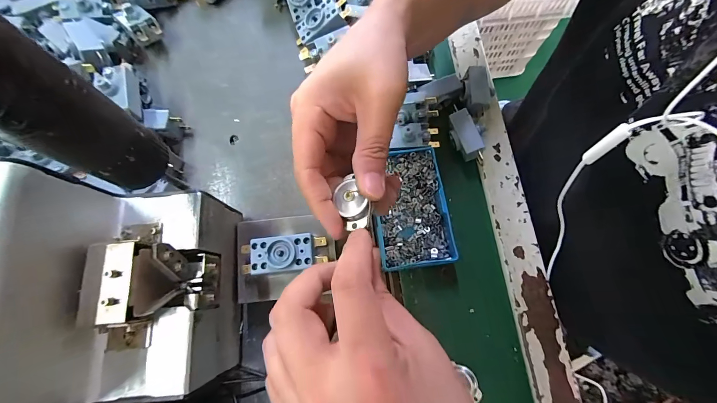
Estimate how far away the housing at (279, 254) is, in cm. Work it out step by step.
Opposite edges: (241, 252), (327, 243)
Real size ≈ 6.8 cm
Size in pixels = √((327 - 241)² + (252 - 243)²) = 86 px
Focal length ≈ 310 px
Distance = focal length · real size / size in pixels = 310 · 6.8 / 86 = 24.5 cm
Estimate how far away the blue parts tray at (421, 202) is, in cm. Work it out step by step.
Opposite edges: (398, 149), (421, 267)
Real size ≈ 11.9 cm
Size in pixels = √((421 - 398)² + (267 - 149)²) = 120 px
Distance = focal length · real size / size in pixels = 310 · 11.9 / 120 = 30.7 cm
